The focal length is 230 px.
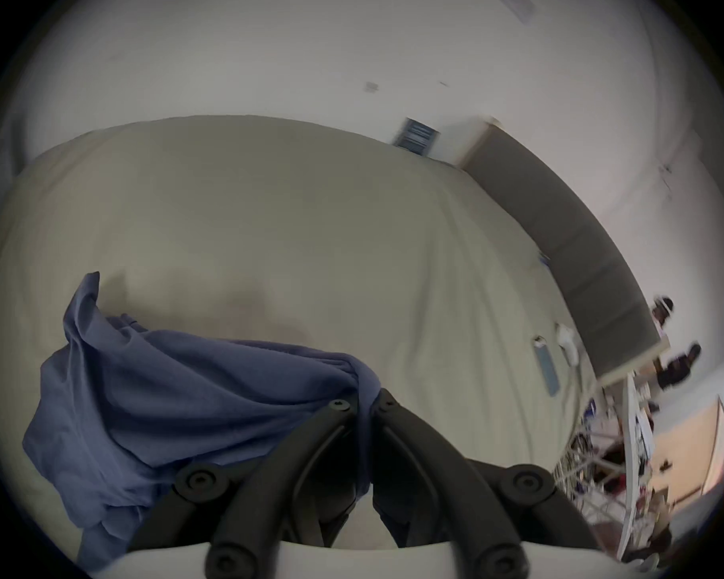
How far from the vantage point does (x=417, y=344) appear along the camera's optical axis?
10.81 inches

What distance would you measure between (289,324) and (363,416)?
0.503ft

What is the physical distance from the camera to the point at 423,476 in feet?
0.157

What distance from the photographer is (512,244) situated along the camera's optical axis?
62.1 centimetres

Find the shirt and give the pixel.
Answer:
(183, 400)

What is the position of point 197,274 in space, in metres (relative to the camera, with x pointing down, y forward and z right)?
(-0.016, 0.198, -0.174)

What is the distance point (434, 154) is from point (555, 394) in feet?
3.496

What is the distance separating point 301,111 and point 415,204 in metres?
0.572

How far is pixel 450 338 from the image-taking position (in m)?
0.306

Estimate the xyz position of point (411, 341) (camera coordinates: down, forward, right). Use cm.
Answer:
(6.6, 27.4, 6.2)

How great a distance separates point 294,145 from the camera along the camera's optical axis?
16.93 inches

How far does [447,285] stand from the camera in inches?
14.44

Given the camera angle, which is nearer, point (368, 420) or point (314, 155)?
point (368, 420)

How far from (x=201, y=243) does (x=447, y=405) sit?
0.355 m

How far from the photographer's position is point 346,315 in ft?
0.834

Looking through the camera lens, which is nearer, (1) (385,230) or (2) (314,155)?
(1) (385,230)

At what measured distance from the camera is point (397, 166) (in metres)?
0.592
